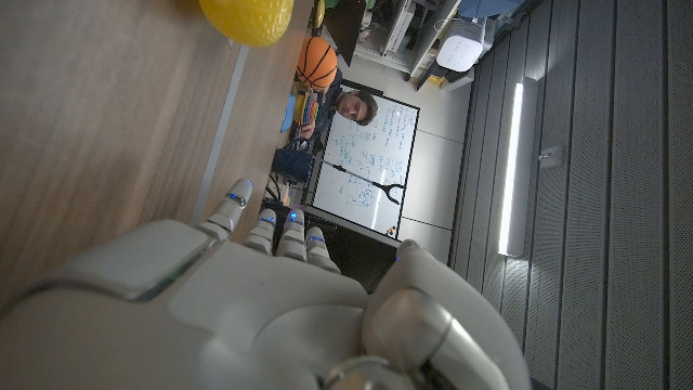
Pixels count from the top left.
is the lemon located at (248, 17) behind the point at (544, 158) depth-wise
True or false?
False
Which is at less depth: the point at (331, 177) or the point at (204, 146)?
The point at (204, 146)
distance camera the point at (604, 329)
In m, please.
About 1.14 m
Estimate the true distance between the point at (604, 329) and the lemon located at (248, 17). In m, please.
About 1.77 m
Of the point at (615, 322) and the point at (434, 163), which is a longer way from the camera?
The point at (434, 163)
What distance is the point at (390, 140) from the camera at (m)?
About 2.17 m
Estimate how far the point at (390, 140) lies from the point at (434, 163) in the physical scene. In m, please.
About 0.61 m
